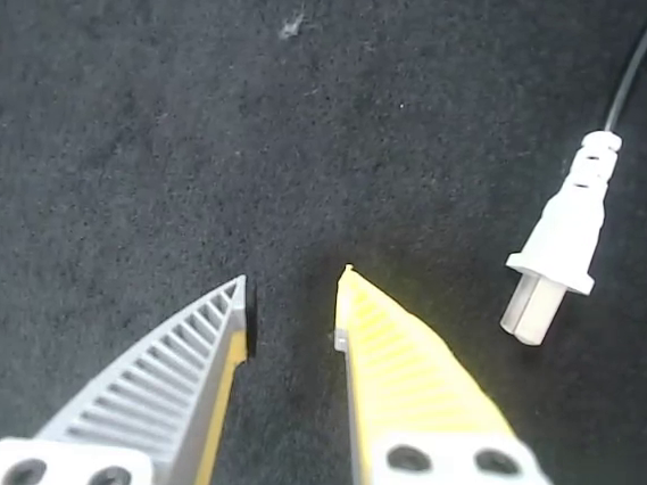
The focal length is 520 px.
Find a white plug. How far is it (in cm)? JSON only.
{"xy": [554, 261], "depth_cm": 11.9}
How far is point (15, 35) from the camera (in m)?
0.159
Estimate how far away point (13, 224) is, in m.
0.158
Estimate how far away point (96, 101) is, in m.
0.156
